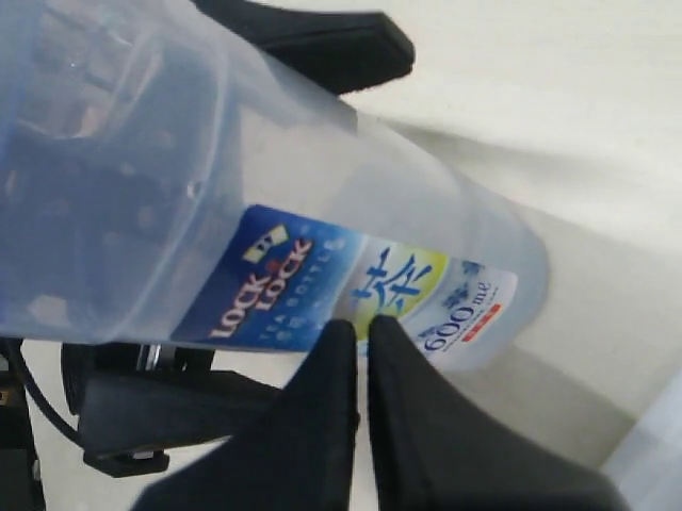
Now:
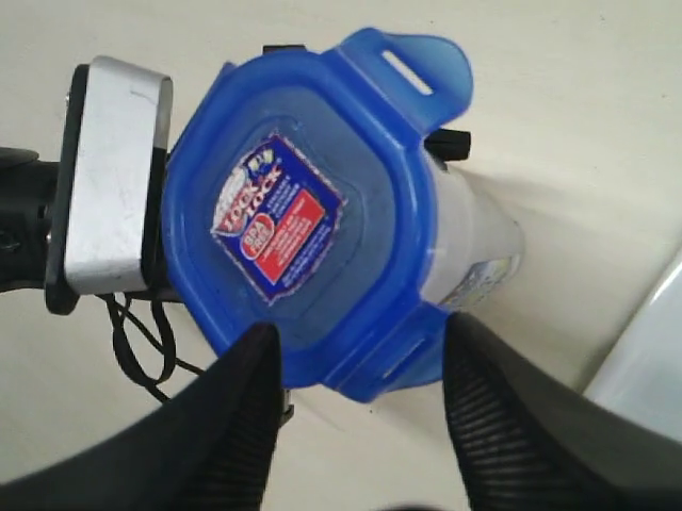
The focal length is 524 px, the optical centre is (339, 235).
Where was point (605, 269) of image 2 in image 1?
[646, 296]
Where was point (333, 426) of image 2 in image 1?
hidden
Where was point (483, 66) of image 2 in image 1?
[505, 28]
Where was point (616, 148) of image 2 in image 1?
[675, 107]
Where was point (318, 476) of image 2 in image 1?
out of view
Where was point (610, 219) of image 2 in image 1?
[658, 216]
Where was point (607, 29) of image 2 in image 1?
out of view
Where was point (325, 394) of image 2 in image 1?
hidden
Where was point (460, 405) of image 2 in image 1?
on the gripper
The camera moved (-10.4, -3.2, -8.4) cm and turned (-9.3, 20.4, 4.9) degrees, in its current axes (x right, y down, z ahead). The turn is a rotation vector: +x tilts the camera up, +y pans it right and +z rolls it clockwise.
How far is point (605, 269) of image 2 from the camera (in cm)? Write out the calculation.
Same point in image 1: (646, 296)
Lens distortion: small
With the camera's turn undone = (646, 296) rotated by (9.3, -20.4, -4.9) degrees = (431, 192)
Disparity in x = 431 - 605 = -174 px
Pixels from centre = 431 - 339 = 92 px
Depth = (focal length * move right - pixels from centre * move ahead) / disparity = (524 * (-10.4) - 92 * (-8.4)) / (-174) = (-5449.6 - (-772.8)) / (-174) = -4676.8 / (-174) = 26.9 cm
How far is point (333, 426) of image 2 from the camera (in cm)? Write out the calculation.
Same point in image 1: hidden, so can't triangulate
Depth: about 33.1 cm
